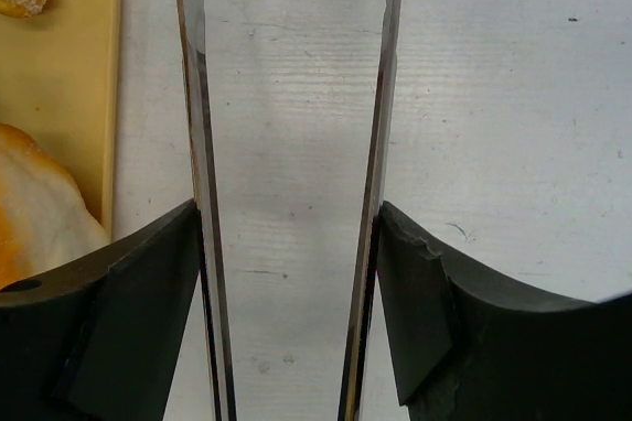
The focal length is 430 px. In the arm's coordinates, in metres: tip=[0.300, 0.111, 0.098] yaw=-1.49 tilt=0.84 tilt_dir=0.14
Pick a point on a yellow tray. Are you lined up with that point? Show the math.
Yellow tray: at (38, 74)
Going straight down, the gripper lands at: (306, 186)
Error right in the picture: about -0.147 m
Error up in the picture: about 0.059 m
Picture right, in the arm's axes = (cos(yaw), sin(yaw)) = (cos(-1.49), sin(-1.49)) = (0.081, -0.997)
Picture up, in the arm's axes = (-sin(yaw), cos(yaw)) = (0.997, 0.081)
Move = error right * picture right + error up * picture up = -0.147 * (0.081, -0.997) + 0.059 * (0.997, 0.081) = (0.047, 0.151) m
Goal = tip + move = (0.300, 0.111) + (0.047, 0.151) = (0.347, 0.262) m
Length of the move = sqrt(0.047^2 + 0.151^2) = 0.158 m
Lined up (within 0.02 m)? 0.158 >= 0.02, so no
